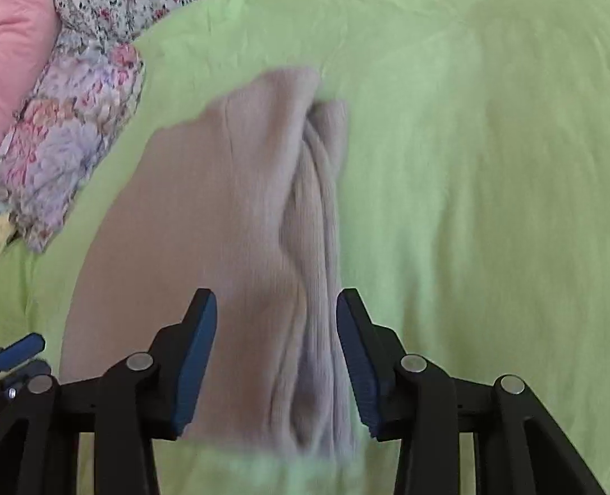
Which is closer: the spot at pixel [48, 326], the spot at pixel [432, 180]?
=> the spot at pixel [432, 180]
So how far away from us is the sweater at pixel [221, 232] in this picture? Use centimetres. No need to be exact.
=> 19 centimeters
The spot at pixel [339, 116] vs the spot at pixel [477, 171]: is the first one nearer the camera?
=> no
Say whether the spot at pixel [102, 276] is located less than 10 centimeters from the camera that shot this.
=> no
is the spot at pixel [446, 220] closer than 43 centimeters to the camera
=> yes
How far away from the viewer does the spot at pixel [240, 140] sit? Use centimetres. No need to be exact.
=> 23 centimeters
